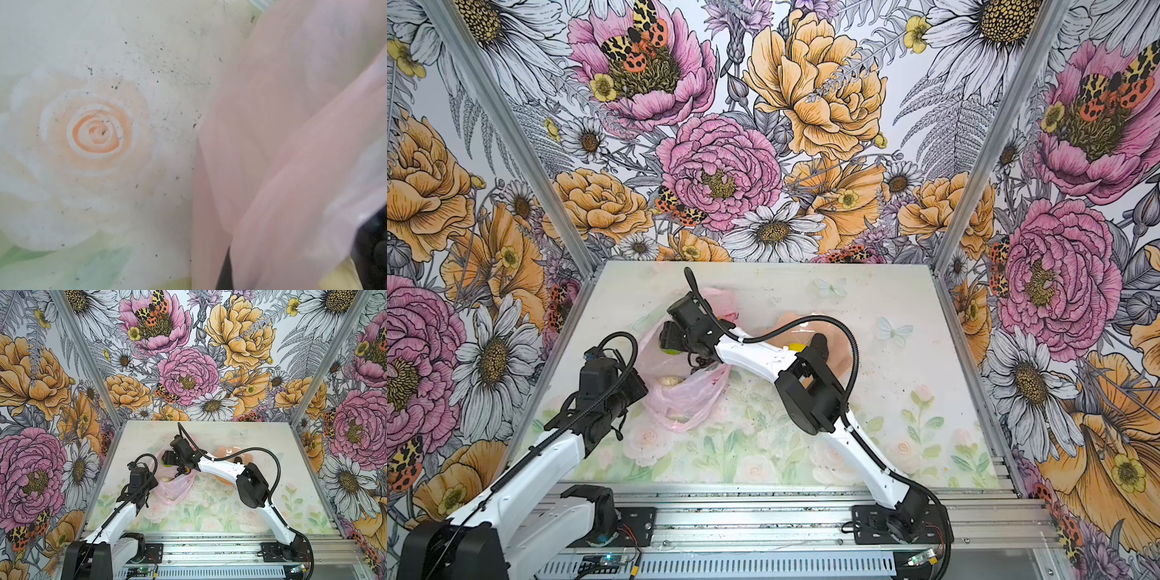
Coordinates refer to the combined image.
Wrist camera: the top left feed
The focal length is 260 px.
distance from camera to point 10,38: 17.2cm.
depth at point 78,194: 16.6cm.
point 120,164 depth value: 17.2cm.
depth to point 169,172: 17.7cm.
dist point 10,38 to point 185,164: 12.6cm.
